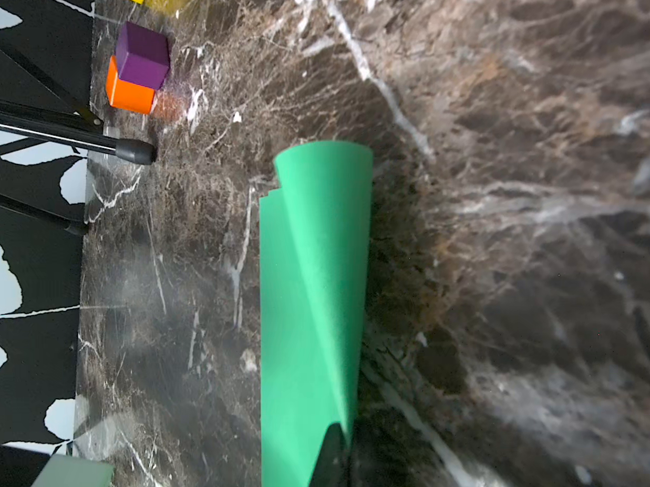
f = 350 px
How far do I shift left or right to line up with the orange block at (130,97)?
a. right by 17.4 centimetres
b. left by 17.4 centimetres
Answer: b.
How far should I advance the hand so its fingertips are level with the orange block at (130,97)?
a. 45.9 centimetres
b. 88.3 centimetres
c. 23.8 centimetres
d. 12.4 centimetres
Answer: c.
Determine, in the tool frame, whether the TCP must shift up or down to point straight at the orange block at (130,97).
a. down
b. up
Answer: b.
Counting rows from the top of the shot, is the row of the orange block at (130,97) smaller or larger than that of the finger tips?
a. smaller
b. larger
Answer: a.
